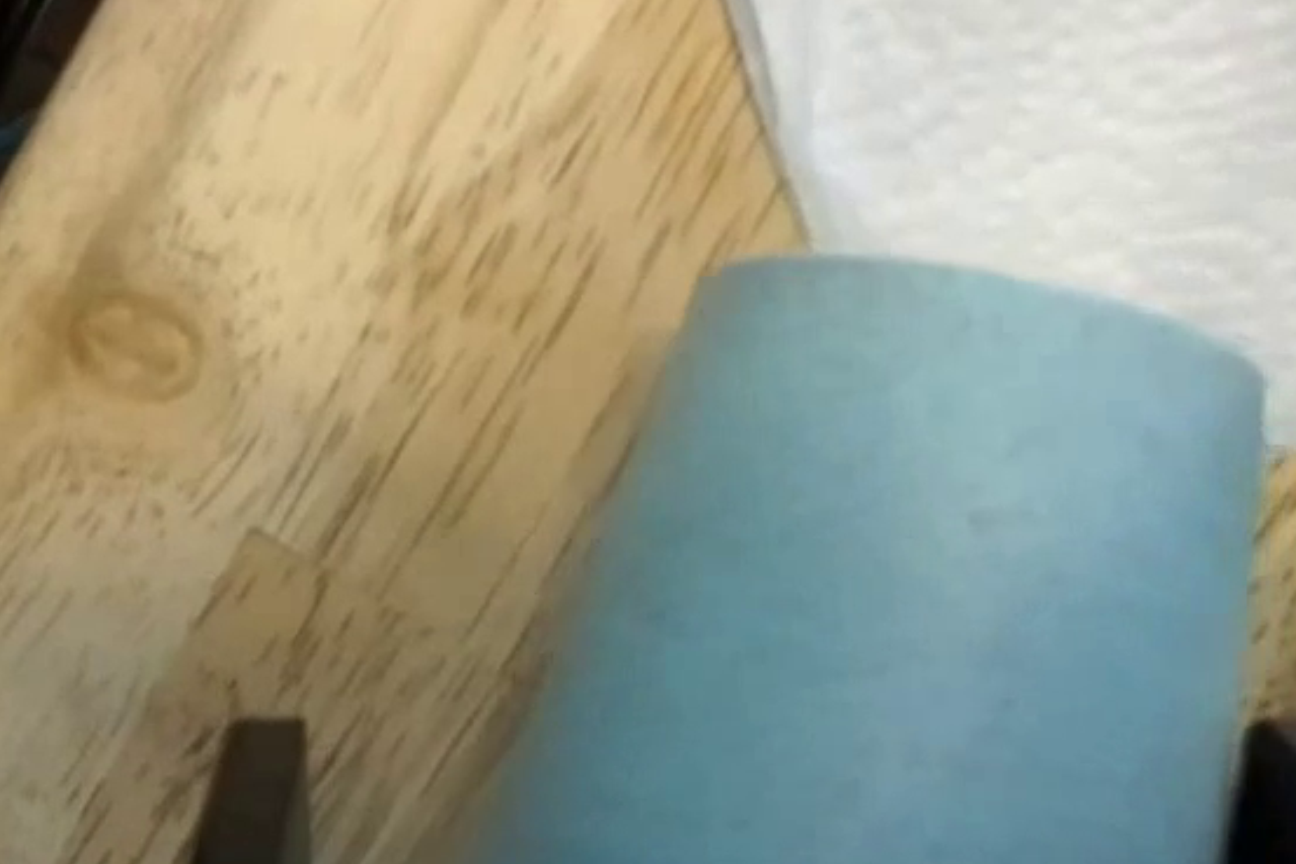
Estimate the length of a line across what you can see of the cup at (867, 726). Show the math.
Real size: about 6.2 cm
Endpoints: (541, 693), (1231, 763)
Size in the image = sqrt((1231 - 541)^2 + (763 - 693)^2) = 694 px
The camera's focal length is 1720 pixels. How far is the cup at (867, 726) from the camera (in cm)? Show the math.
Depth = focal length * real size / size in the image = 1720 * 6.2 / 694 = 15.4 cm
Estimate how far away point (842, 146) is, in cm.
19.5
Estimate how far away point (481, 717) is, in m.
0.204
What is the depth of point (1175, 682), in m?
0.150
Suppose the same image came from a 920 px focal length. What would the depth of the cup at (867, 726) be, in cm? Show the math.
Depth = focal length * real size / size in the image = 920 * 6.2 / 694 = 8.2 cm
